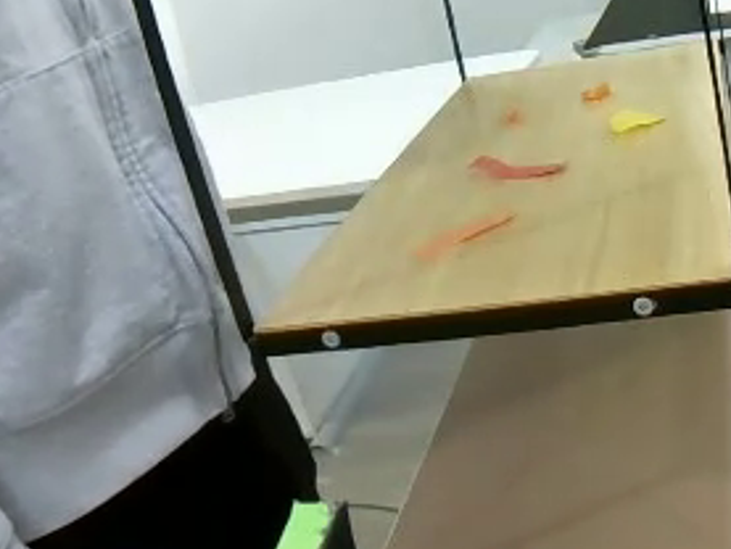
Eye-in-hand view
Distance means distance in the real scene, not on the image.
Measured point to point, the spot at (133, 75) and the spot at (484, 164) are 26.8 cm apart.
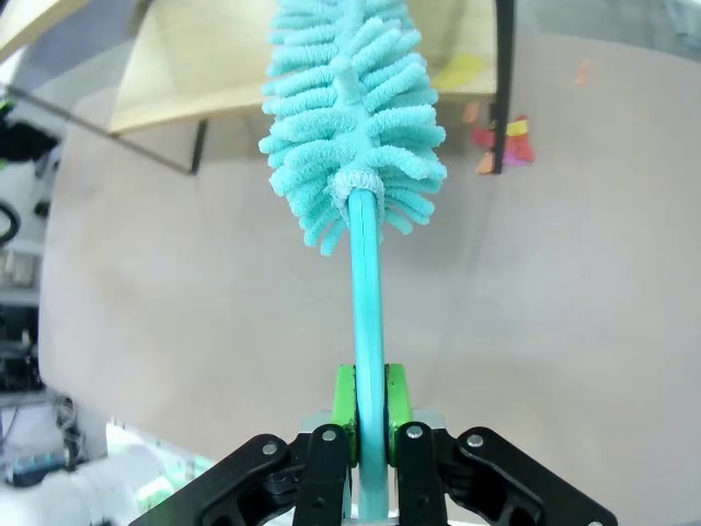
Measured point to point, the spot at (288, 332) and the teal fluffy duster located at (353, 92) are 35.2 cm apart.
